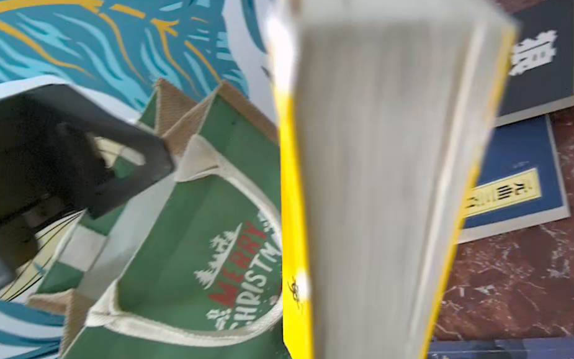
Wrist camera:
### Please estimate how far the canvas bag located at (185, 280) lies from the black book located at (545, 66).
Looks like 38.3 cm.

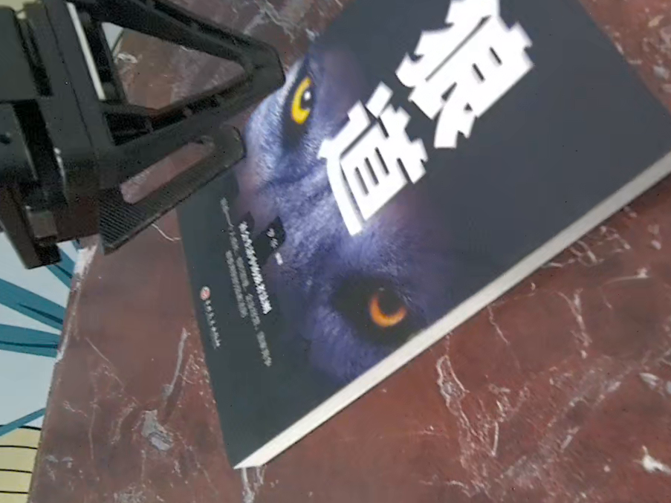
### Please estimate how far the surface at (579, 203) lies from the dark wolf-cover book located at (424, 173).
Looks like 6.1 cm.

